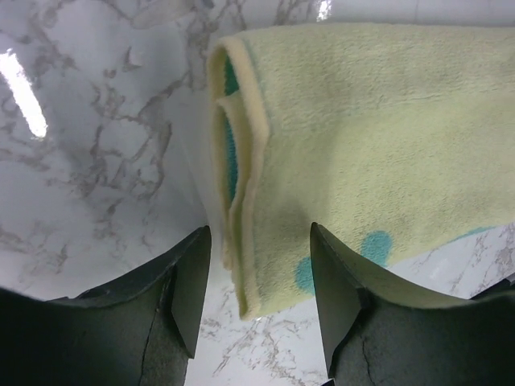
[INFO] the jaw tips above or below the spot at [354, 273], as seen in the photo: above
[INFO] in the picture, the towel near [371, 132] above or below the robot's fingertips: above
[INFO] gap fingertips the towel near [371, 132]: 69 mm
